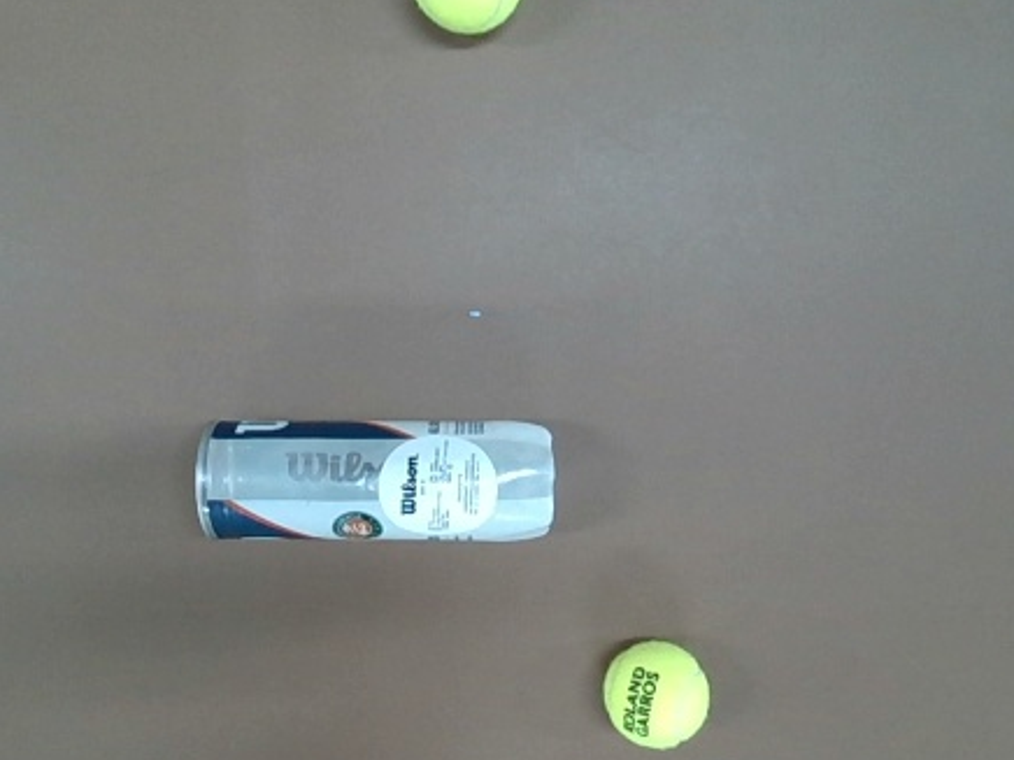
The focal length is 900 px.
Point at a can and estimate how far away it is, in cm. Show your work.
Location: (398, 482)
Opposite edges: (196, 481), (552, 481)
Span in pixels = 552 - 196 = 356 px
True span: about 20.9 cm
Distance = focal length * true span / span in pixels = 900 * 20.9 / 356 = 52.8 cm
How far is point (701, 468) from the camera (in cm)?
59.8
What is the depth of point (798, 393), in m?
0.59
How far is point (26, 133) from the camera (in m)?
0.56
